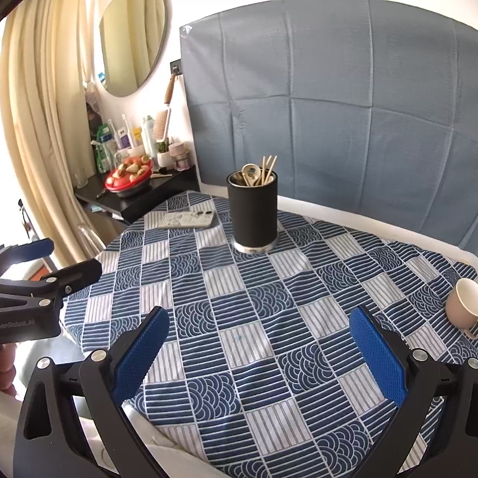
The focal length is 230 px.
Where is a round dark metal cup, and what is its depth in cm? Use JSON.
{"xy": [253, 206], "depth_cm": 44.2}
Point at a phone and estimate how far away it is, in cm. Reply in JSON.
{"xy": [182, 220], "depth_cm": 61.8}
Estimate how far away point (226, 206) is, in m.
0.669
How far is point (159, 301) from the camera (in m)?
0.411
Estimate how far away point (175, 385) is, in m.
0.284
